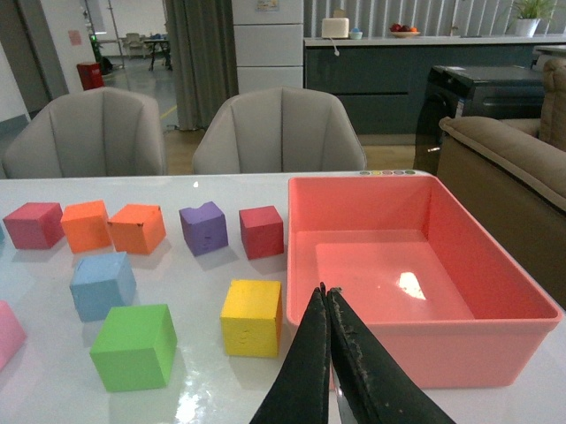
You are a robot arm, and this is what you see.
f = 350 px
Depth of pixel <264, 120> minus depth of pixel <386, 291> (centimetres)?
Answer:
about 55 centimetres
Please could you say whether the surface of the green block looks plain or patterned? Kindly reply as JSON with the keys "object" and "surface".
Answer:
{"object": "green block", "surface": "plain"}
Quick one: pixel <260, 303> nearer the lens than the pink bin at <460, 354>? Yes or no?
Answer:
no
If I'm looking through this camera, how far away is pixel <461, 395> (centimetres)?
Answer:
about 36 centimetres
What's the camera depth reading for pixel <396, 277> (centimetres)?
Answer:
about 52 centimetres
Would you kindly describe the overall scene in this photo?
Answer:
Several colourful blocks and an open, empty pink container sit on a light-coloured table. Two grey chairs stand behind the table, with a brown sofa to the right. Further back there are cabinets, a curtain and a counter with a few items on it.
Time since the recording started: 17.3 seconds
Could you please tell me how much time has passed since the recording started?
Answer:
It has been 17.3 seconds since the recording started.
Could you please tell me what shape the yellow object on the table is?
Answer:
The yellow object is shaped like a cube.
